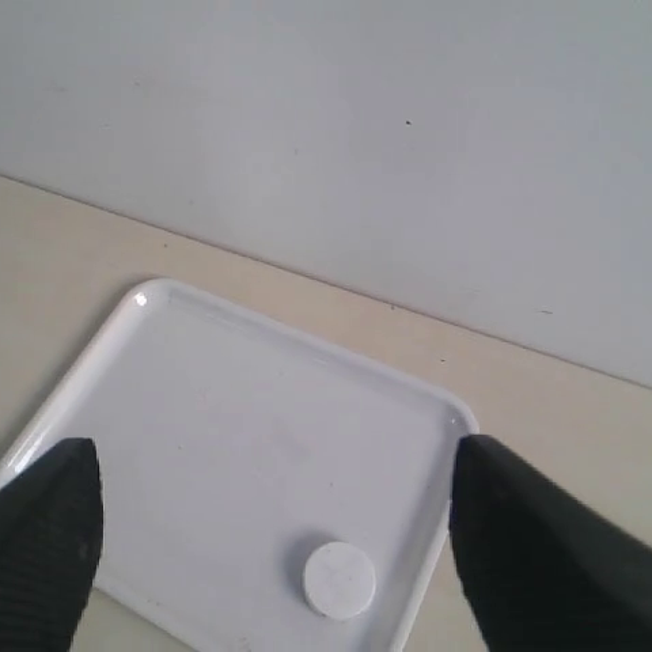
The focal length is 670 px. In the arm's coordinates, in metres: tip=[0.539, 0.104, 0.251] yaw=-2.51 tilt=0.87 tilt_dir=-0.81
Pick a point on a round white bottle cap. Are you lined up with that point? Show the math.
Round white bottle cap: at (337, 573)
Spot straight below the gripper: (340, 614)
Error right in the picture ≈ -0.001 m
Error up in the picture ≈ 0.021 m
Picture right, in the arm's axes = (cos(yaw), sin(yaw)) = (cos(-2.51), sin(-2.51)) = (-0.807, -0.590)
Picture up, in the arm's axes = (-sin(yaw), cos(yaw)) = (0.590, -0.807)
Move = error right * picture right + error up * picture up = -0.001 * (-0.807, -0.590) + 0.021 * (0.590, -0.807) = (0.013, -0.016) m
New position = tip + move = (0.539, 0.104) + (0.013, -0.016) = (0.552, 0.088) m
Distance to move = sqrt(0.013^2 + (-0.016)^2) = 0.021 m
Lined up (within 0.02 m)? 0.021 >= 0.02, so no
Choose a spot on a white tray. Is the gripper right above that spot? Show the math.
White tray: at (256, 442)
Spot straight below the gripper: (340, 614)
Error right in the picture ≈ -0.049 m
Error up in the picture ≈ 0.099 m
Picture right, in the arm's axes = (cos(yaw), sin(yaw)) = (cos(-2.51), sin(-2.51)) = (-0.807, -0.590)
Picture up, in the arm's axes = (-sin(yaw), cos(yaw)) = (0.590, -0.807)
Move = error right * picture right + error up * picture up = -0.049 * (-0.807, -0.590) + 0.099 * (0.590, -0.807) = (0.098, -0.051) m
New position = tip + move = (0.539, 0.104) + (0.098, -0.051) = (0.637, 0.053) m
Distance to move = sqrt(0.098^2 + (-0.051)^2) = 0.110 m
Lined up (within 0.02 m)? 0.110 >= 0.02, so no
